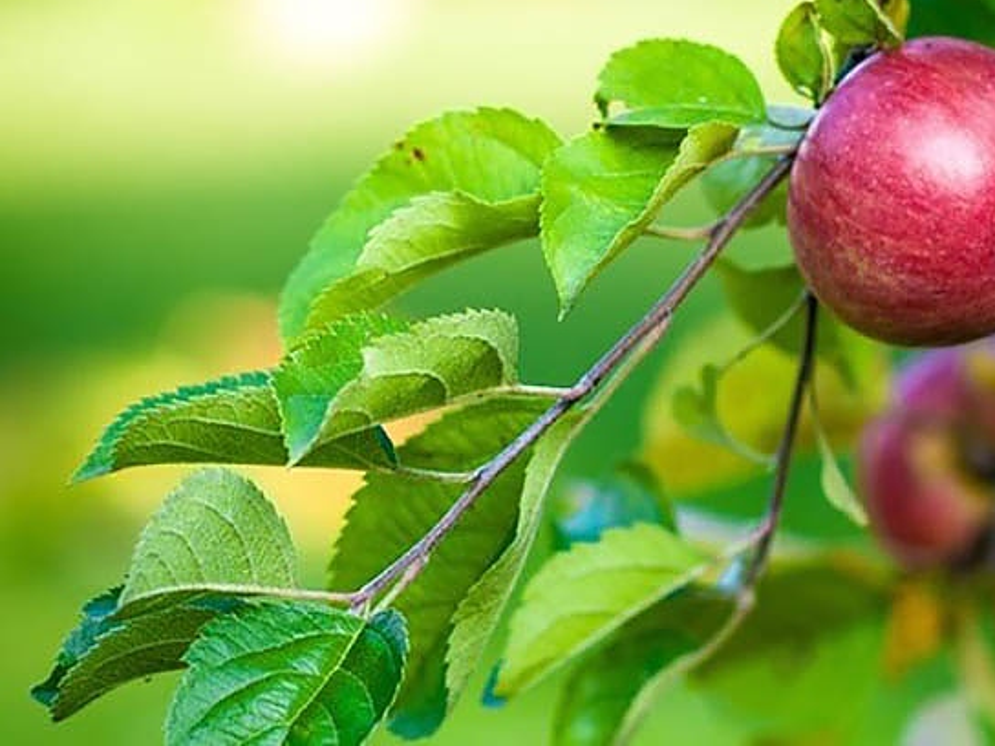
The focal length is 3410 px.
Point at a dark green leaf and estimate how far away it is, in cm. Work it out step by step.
Position in the image: (458, 553)
Edges: (392, 724), (480, 399)
Apparent size = sqrt((480 - 392)^2 + (724 - 399)^2) = 337 px
True size ≈ 8.0 cm
Distance from the camera = focal length * true size / apparent size = 3410 * 8.0 / 337 = 80.9 cm
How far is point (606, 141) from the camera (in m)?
0.788
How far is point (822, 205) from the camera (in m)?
0.796
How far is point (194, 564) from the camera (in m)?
0.743
